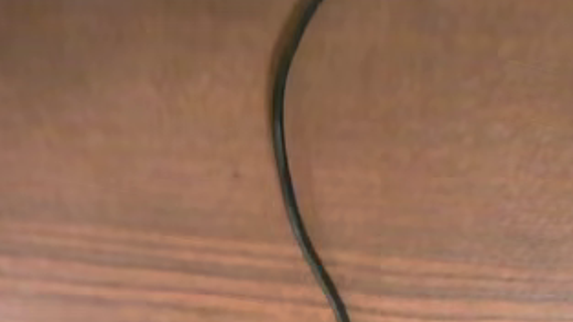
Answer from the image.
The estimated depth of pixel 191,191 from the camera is 31.3 centimeters.
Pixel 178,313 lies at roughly 30.7 centimeters from the camera.
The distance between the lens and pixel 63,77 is 33.3 centimeters.
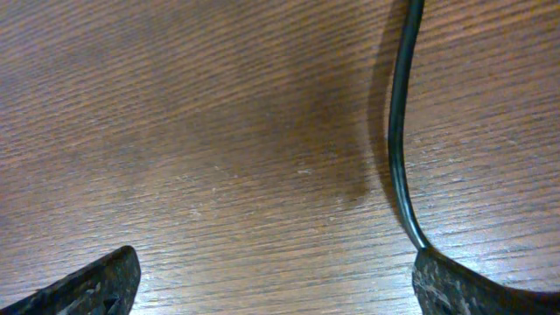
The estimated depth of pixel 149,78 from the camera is 13.2 centimeters.
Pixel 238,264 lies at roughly 13.9 centimeters from the camera.
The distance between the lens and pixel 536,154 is 11.1 centimeters.
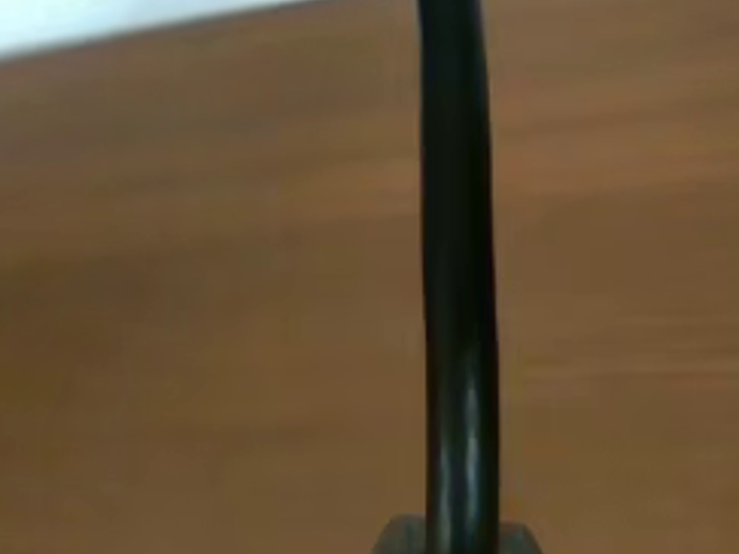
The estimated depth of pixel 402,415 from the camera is 47.9 centimeters.
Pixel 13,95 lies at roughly 66.0 centimeters from the camera.
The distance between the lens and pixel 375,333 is 49.9 centimeters.
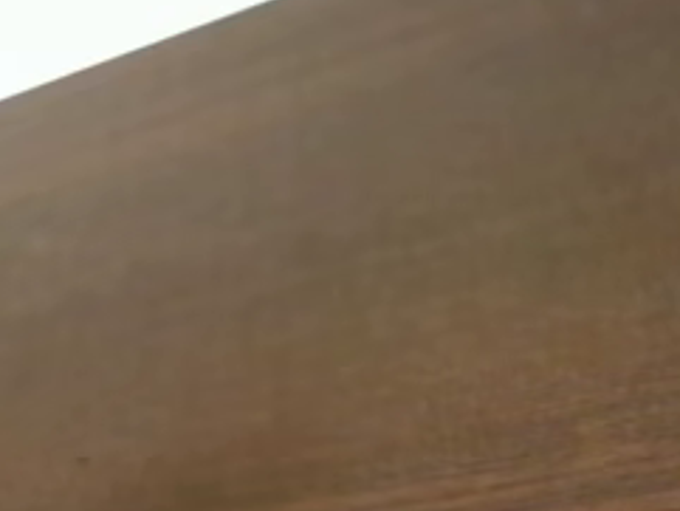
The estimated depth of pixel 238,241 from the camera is 40.0 centimeters.
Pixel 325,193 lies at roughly 40.9 centimeters from the camera.
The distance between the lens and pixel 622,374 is 29.1 centimeters.
